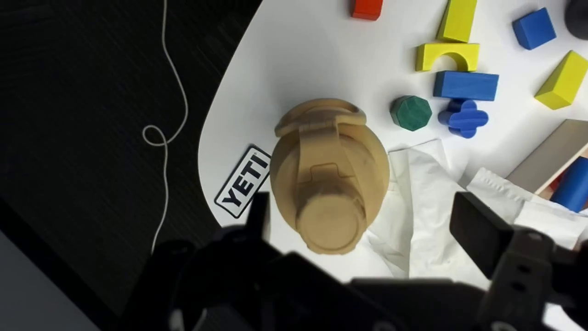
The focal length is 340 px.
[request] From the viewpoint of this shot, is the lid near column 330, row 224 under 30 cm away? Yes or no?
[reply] yes
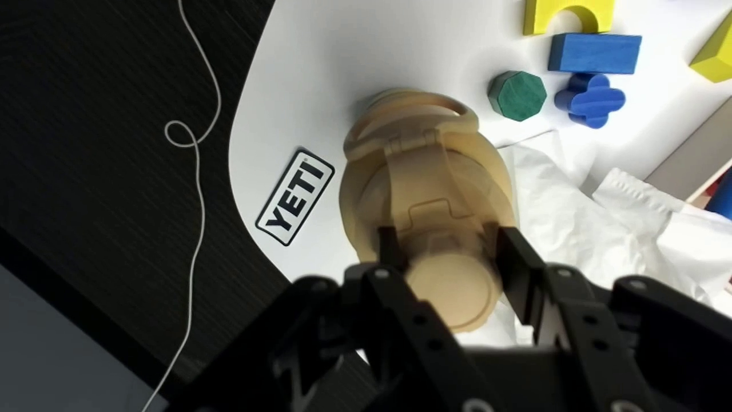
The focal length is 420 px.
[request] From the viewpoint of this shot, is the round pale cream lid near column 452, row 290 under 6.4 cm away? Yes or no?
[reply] no
